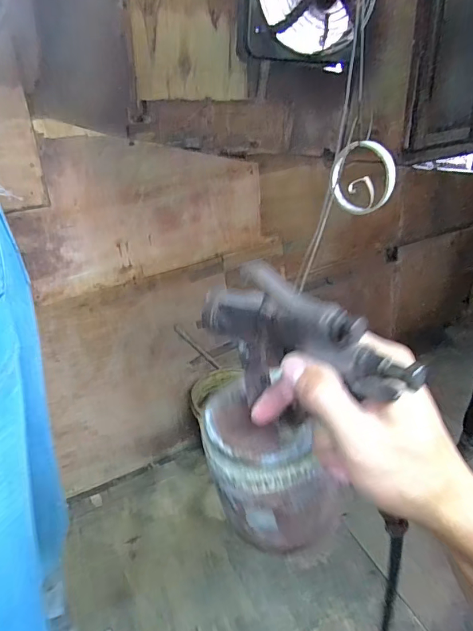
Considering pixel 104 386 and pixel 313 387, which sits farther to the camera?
pixel 104 386

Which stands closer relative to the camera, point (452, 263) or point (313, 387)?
point (313, 387)

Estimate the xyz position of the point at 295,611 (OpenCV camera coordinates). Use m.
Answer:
(0.200, 0.997, 1.479)

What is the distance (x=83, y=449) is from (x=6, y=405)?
178.7cm

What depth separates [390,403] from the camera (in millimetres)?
226

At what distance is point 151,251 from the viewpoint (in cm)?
170.3

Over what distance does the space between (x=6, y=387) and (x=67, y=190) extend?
4.348 ft

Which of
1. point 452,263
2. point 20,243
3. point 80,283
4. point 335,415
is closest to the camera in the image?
point 335,415

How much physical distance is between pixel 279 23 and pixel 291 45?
0.110 meters

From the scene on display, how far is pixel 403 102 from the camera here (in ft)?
6.357

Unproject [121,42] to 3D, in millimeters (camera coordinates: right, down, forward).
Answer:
(-357, -846, 1357)

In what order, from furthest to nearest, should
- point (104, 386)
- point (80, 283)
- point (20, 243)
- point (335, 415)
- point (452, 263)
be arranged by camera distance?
point (452, 263) > point (104, 386) > point (80, 283) > point (20, 243) > point (335, 415)

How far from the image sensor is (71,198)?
4.827ft

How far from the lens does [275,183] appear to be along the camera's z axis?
181.8 cm

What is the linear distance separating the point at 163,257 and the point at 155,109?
532mm

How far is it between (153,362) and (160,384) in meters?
0.118

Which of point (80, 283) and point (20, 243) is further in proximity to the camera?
point (80, 283)

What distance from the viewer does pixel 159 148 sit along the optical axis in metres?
1.547

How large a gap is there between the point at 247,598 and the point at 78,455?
0.895 metres

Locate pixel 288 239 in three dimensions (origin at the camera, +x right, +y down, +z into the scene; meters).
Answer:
(0.231, -0.341, 1.958)

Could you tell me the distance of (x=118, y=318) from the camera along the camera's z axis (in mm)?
1767

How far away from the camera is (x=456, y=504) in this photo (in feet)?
0.741

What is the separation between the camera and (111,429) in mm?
1957
